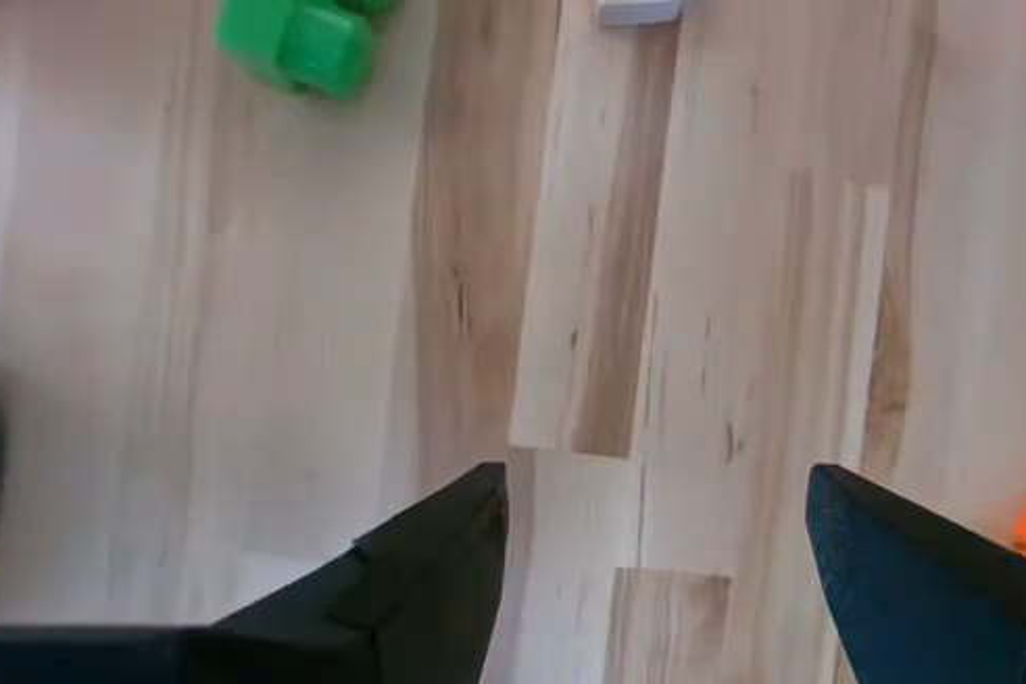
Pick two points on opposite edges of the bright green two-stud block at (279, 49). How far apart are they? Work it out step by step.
Real span ≈ 4.5 cm
Opposite edges: (224, 49), (372, 49)
Apparent span = 372 - 224 = 148 px
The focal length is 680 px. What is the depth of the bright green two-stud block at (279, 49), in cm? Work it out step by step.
Depth = focal length * real span / apparent span = 680 * 4.5 / 148 = 20.7 cm
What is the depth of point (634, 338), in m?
0.25
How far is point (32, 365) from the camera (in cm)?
23.0
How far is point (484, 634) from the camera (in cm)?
9.2
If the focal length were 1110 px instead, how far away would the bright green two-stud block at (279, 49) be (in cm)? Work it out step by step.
Depth = focal length * real span / apparent span = 1110 * 4.5 / 148 = 33.8 cm
